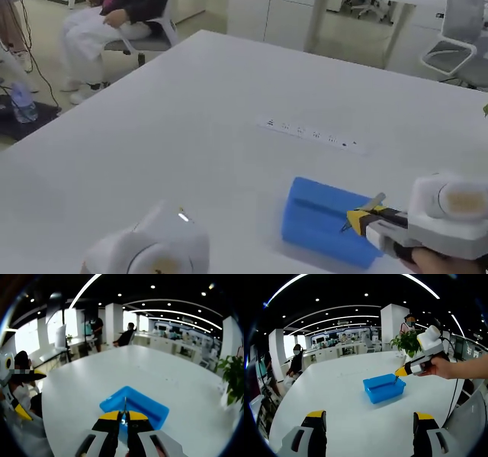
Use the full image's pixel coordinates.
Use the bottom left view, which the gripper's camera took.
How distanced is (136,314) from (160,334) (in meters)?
2.045

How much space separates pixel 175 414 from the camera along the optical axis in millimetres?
215

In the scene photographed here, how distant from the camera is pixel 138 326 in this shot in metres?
4.891

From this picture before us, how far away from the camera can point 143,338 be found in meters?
3.294

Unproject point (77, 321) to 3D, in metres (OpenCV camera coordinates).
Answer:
(-2.189, -2.362, 2.875)

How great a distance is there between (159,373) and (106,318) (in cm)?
387.1

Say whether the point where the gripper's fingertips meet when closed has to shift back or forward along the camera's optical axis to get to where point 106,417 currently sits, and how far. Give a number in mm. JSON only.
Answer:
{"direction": "back", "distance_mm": 40}

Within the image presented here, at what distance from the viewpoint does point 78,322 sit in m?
2.919

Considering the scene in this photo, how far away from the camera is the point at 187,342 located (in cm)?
301.9

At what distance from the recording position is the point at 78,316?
8.964ft

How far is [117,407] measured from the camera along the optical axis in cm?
26.0

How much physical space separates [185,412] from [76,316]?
4.441m

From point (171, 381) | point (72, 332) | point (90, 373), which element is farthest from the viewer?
point (72, 332)

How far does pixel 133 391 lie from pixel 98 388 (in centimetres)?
16.4

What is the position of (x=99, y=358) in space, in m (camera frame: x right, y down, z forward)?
(-0.197, -0.104, 0.658)

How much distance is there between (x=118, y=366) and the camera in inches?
20.94

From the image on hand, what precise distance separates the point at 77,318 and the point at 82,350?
214.5 centimetres

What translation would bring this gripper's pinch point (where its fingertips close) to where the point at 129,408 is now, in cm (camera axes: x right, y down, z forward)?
(1.8, 6.5, 13.3)

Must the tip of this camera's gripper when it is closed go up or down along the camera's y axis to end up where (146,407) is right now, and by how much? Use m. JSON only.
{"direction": "down", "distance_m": 0.060}

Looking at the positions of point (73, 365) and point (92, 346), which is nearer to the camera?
point (73, 365)

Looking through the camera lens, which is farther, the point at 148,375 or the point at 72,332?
the point at 72,332

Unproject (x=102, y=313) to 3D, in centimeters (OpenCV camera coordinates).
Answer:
(-107.6, -299.4, 334.3)

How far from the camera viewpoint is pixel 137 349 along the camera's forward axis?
0.940 metres

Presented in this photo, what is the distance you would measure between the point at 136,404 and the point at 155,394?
0.342 feet

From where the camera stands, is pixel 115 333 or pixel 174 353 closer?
pixel 174 353

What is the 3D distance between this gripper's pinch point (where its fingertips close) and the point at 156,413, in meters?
0.160

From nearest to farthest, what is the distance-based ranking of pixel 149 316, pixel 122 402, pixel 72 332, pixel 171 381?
pixel 122 402 < pixel 171 381 < pixel 72 332 < pixel 149 316
